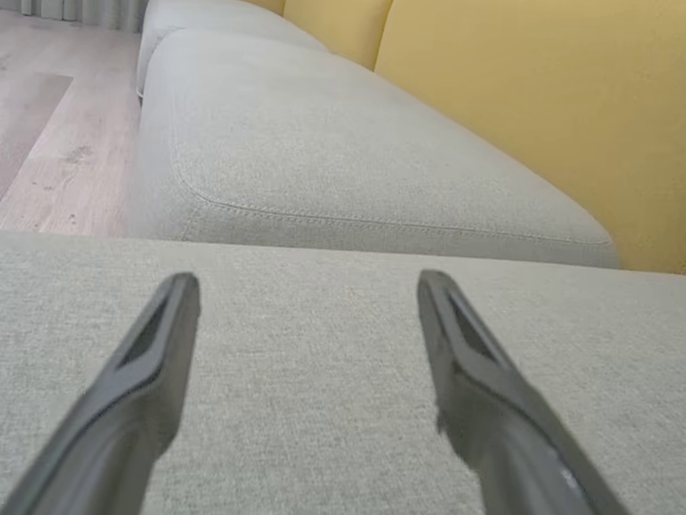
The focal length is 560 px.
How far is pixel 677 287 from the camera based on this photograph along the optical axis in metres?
0.471

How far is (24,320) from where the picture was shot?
0.755ft

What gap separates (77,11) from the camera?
301.5cm

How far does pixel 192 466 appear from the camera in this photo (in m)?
0.182

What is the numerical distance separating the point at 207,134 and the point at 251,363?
44.8 cm

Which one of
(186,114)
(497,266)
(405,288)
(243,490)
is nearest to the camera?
(243,490)

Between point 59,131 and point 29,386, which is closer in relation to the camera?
point 29,386

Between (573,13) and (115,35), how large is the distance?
107.57 inches

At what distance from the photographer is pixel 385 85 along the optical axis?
1.187 meters

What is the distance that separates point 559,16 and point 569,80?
0.121 metres

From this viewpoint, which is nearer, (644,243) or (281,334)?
(281,334)

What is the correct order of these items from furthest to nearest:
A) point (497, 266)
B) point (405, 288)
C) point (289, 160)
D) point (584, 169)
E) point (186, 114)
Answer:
1. point (584, 169)
2. point (186, 114)
3. point (289, 160)
4. point (497, 266)
5. point (405, 288)

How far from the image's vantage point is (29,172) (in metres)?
1.214

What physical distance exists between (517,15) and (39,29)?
8.331ft

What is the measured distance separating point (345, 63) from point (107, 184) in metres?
0.630

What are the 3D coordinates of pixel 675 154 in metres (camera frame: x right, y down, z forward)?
(0.401, -0.125, 0.694)

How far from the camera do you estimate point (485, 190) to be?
656 mm

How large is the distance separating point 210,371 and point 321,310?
0.081 m

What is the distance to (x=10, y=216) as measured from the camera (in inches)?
40.82

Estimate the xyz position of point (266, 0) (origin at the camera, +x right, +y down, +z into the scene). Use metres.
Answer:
(-0.346, -1.160, 2.472)

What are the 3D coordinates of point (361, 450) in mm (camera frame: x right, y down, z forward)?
(6, 71, 207)

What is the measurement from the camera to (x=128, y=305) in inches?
10.17

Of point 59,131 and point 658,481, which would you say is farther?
point 59,131
